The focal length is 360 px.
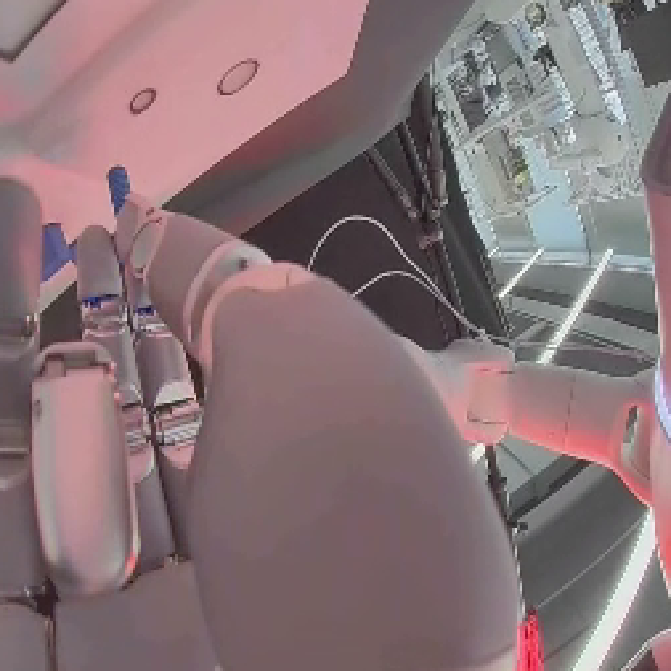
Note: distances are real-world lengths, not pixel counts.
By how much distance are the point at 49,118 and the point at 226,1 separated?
0.070 meters

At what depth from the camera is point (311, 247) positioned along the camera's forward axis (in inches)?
27.34

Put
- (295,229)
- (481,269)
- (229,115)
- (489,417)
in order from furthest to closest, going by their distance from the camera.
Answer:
(481,269) > (295,229) > (489,417) > (229,115)

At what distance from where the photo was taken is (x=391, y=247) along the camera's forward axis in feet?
2.398

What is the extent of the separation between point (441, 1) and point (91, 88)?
0.239m

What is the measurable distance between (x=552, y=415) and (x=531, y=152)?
9.833 feet

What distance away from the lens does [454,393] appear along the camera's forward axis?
1.502 feet

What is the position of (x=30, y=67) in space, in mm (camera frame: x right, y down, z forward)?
(-81, -63, 64)

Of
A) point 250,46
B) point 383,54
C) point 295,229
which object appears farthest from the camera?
point 295,229

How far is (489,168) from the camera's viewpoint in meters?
3.076

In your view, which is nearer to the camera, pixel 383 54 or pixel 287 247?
pixel 383 54

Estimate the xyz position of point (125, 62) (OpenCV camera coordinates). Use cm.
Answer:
(-6.5, -7.5, 9.2)

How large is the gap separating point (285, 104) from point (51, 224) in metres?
0.160

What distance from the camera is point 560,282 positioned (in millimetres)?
3775

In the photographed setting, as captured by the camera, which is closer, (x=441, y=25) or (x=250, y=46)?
(x=250, y=46)

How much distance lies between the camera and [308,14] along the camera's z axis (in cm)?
14.1

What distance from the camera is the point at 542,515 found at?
3125 mm

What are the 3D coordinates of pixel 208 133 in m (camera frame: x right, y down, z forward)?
(-0.069, -0.094, 0.185)

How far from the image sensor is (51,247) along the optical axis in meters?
0.131

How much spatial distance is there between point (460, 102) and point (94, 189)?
3499 mm

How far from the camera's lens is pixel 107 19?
0.237ft

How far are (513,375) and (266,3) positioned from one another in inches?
18.71

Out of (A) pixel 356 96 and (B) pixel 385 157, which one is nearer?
(A) pixel 356 96
